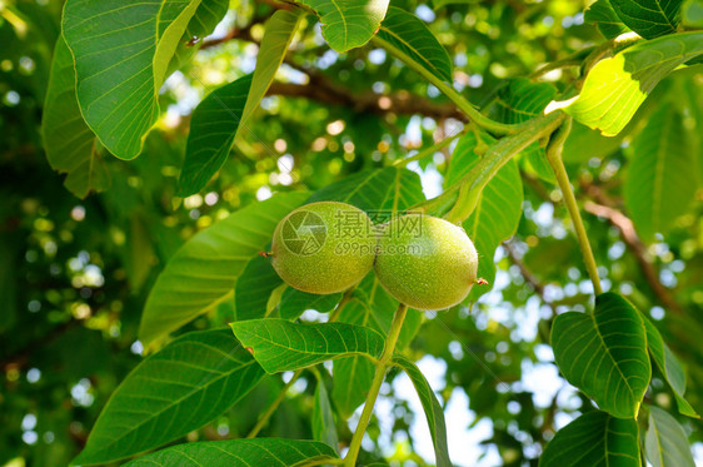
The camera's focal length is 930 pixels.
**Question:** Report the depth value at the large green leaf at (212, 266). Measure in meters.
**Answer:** 0.454

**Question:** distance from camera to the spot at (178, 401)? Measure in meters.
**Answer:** 0.401

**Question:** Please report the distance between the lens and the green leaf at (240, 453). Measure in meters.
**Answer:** 0.340

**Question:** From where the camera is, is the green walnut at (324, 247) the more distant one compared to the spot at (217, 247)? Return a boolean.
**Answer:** False

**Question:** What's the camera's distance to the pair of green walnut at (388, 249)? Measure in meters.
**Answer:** 0.356

